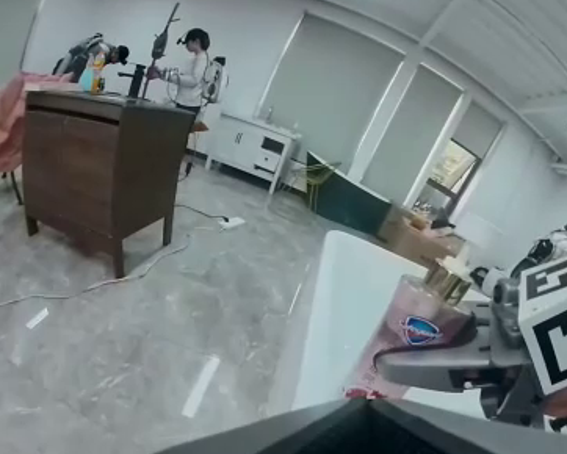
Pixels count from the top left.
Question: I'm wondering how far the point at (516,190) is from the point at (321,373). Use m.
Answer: 4.817

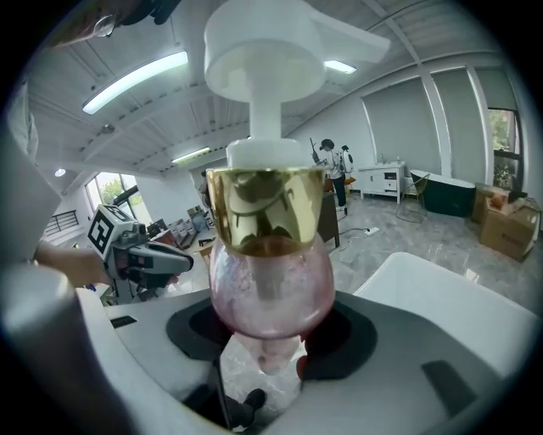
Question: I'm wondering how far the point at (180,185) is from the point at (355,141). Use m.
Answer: 6.349

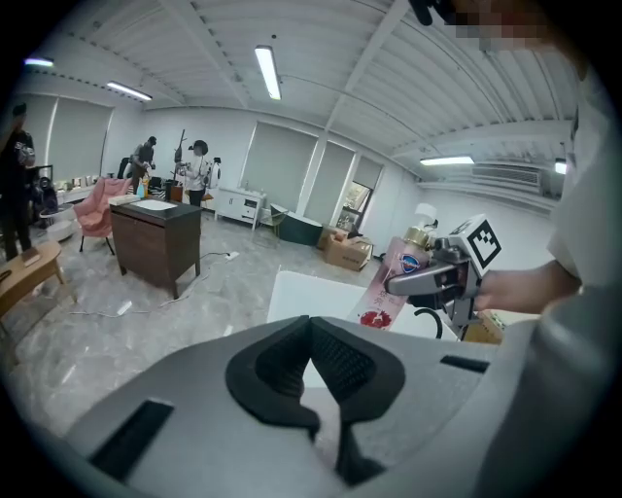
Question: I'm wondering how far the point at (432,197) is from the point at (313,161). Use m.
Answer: 3.624

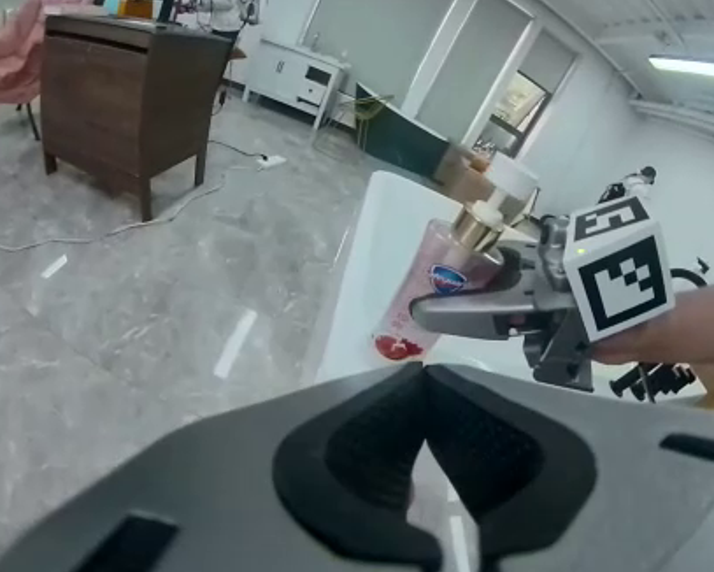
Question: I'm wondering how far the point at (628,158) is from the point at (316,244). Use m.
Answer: 4.885

